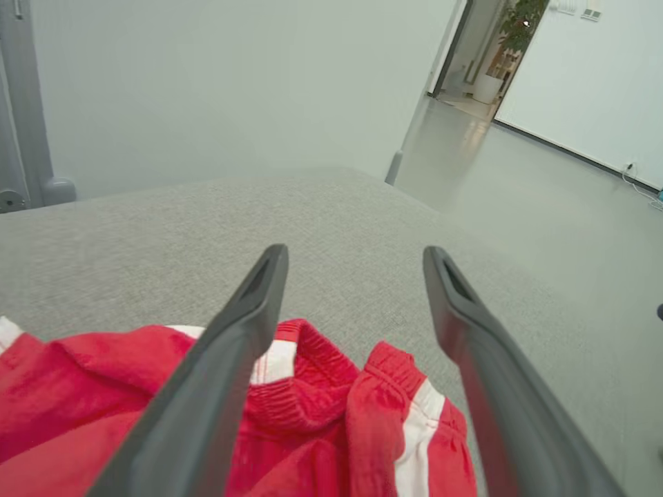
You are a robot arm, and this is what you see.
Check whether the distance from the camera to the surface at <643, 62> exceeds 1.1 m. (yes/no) yes
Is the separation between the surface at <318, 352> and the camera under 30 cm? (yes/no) yes
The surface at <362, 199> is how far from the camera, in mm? Looks like 467 mm.
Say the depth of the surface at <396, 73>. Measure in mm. Depth: 941 mm.
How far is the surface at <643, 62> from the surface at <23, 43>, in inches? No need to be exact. My estimate is 162 in.
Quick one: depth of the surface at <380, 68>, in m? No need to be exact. 0.89 m.
